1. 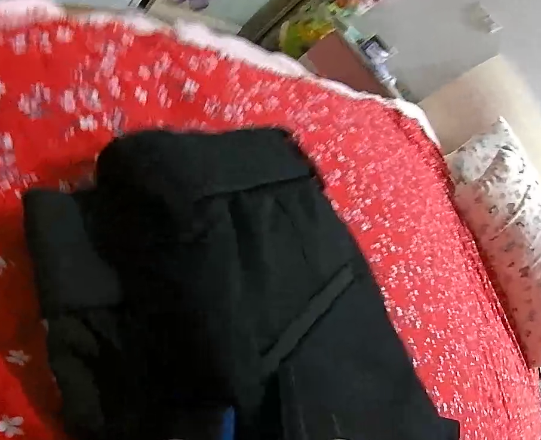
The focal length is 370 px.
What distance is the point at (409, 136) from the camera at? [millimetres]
1037
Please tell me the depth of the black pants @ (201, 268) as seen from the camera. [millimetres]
119
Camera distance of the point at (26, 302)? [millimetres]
115
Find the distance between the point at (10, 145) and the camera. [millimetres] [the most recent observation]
134
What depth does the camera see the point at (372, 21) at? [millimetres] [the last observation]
1732
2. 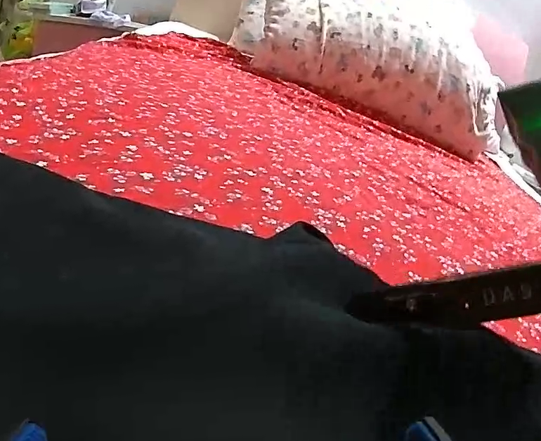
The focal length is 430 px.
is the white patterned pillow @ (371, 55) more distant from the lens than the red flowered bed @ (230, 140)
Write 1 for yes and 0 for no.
1
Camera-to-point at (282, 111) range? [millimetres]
796
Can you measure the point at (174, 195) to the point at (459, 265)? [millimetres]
297
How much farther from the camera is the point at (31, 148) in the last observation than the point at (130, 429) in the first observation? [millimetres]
230
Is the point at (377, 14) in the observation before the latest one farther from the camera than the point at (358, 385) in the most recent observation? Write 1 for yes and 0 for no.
1
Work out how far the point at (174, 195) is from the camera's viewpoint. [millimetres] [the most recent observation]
330
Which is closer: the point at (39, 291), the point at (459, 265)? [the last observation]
point at (39, 291)
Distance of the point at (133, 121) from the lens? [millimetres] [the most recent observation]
461
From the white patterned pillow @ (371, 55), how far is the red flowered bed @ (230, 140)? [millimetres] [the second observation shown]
730
